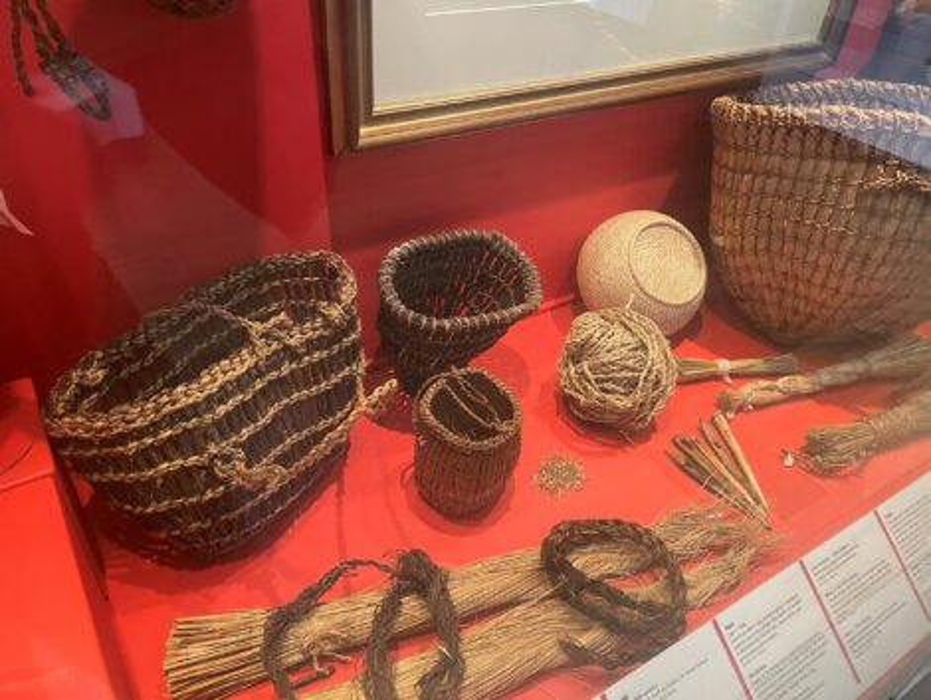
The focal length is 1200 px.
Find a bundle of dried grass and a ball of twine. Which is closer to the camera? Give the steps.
Bundle of dried grass: at (733, 367), depth ≈ 132.7 cm
Ball of twine: at (617, 369), depth ≈ 120.3 cm
Compare the depths: 120.3 < 132.7
Closer to the camera: ball of twine
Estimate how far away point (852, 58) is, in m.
1.340
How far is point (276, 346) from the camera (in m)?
1.005
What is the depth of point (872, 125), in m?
1.163
